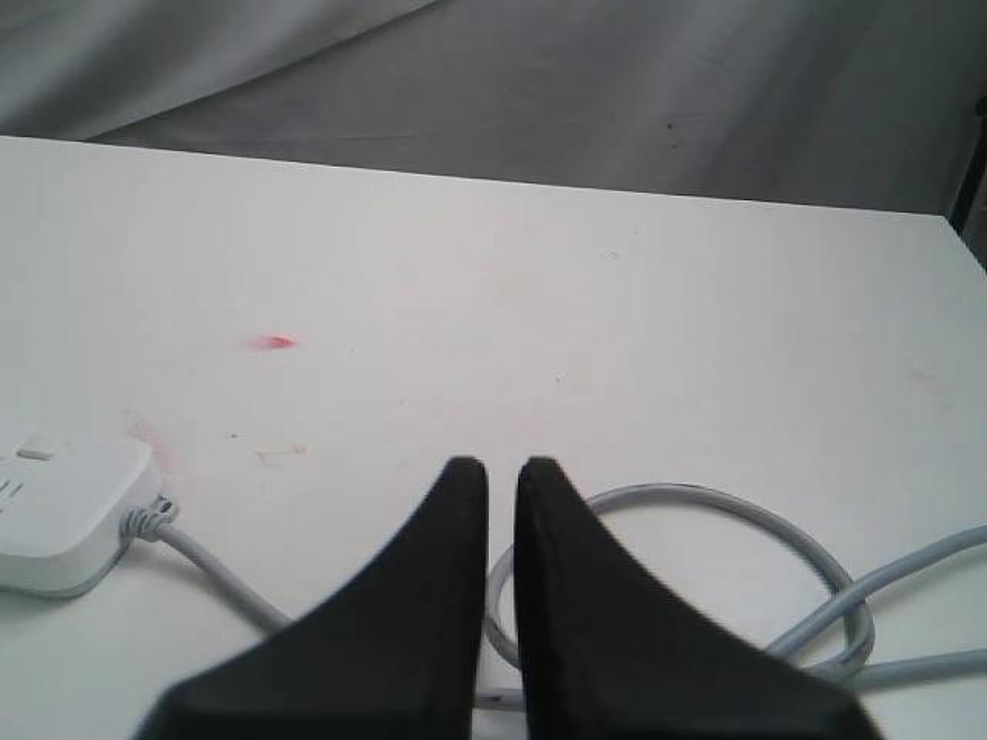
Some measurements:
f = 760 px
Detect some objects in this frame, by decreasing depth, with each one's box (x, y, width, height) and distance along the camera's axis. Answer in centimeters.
- gray cable: [120, 498, 171, 134]; 32.0 cm
- white power strip: [0, 436, 162, 161]; 31.1 cm
- gray cable: [477, 484, 510, 227]; 29.1 cm

